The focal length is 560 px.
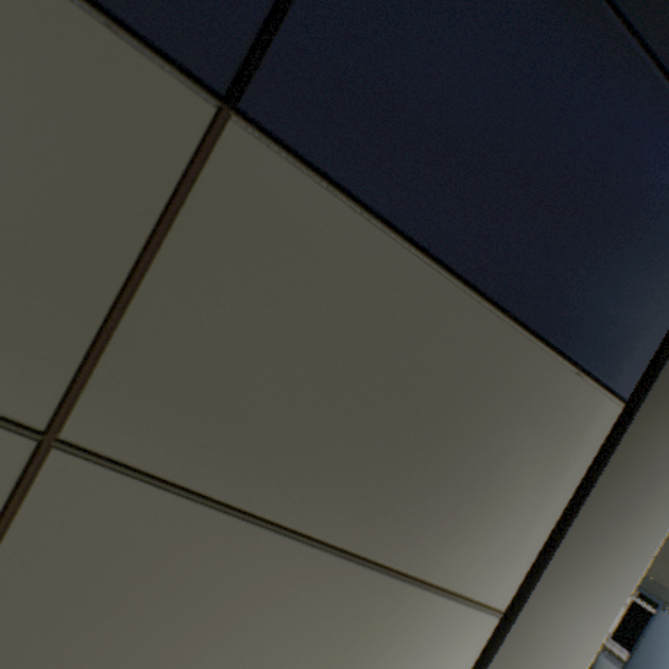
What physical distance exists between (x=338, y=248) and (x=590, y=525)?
0.78 m

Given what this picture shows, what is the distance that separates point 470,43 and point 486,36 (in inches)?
1.2

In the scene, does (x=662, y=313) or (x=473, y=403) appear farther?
(x=662, y=313)

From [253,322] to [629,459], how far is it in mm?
828

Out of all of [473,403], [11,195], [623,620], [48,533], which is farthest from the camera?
[623,620]

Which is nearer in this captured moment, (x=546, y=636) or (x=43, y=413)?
(x=43, y=413)

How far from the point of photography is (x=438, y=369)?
0.96 metres

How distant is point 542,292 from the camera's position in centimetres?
102

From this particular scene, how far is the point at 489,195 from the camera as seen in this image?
95 cm

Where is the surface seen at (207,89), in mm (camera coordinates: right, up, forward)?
(-164, 309, 770)

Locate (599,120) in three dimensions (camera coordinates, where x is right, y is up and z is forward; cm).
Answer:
(45, 35, 101)

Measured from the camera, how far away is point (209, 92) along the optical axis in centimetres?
77

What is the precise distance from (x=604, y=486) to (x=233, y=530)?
752mm

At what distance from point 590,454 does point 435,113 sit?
72 cm

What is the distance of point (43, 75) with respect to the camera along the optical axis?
700 millimetres

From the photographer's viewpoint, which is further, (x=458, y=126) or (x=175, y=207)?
(x=458, y=126)

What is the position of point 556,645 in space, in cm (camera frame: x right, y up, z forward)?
(48, -67, 114)

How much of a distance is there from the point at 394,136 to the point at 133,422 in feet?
1.85

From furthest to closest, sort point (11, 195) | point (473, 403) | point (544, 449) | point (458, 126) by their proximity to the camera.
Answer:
point (544, 449) > point (473, 403) > point (458, 126) > point (11, 195)

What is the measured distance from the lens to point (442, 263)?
36.9 inches

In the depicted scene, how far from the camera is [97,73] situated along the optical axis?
0.72 metres

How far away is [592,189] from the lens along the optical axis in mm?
1028

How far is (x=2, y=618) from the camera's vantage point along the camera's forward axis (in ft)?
2.47
